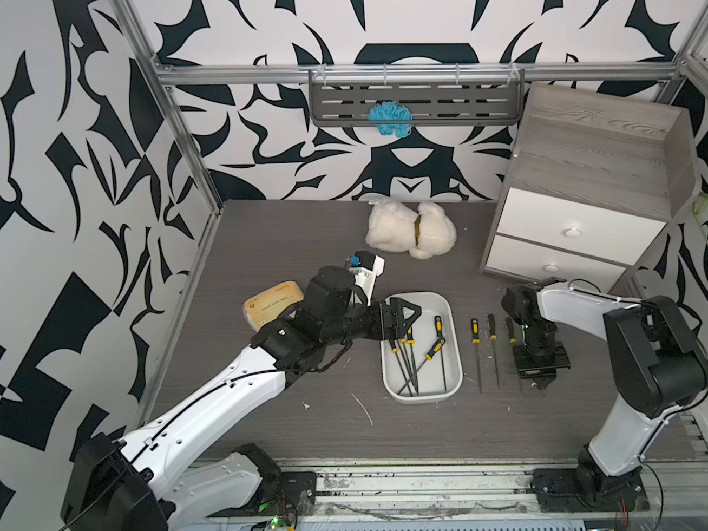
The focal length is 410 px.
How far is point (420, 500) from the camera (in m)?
0.747
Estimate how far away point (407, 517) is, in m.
0.728
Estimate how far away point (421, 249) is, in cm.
107.1
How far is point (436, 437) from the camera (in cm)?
82.4
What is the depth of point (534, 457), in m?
0.799
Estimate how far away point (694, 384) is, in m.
0.496
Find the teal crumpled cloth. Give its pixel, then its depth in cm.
(389, 117), 92.5 cm
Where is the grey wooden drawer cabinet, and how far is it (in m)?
(592, 185), 0.823 m
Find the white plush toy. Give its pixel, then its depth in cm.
(426, 232), 105.0 cm
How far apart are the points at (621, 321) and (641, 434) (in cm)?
17.5
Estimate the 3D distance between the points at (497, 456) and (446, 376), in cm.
18.0
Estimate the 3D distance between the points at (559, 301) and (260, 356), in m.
0.461
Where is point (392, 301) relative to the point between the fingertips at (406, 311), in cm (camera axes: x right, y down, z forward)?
-2.5, -3.0, -8.0
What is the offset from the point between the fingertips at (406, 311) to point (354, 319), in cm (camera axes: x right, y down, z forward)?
-8.5, -0.6, -11.1
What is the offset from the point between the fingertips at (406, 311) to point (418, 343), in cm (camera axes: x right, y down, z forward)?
3.3, 10.4, 18.7
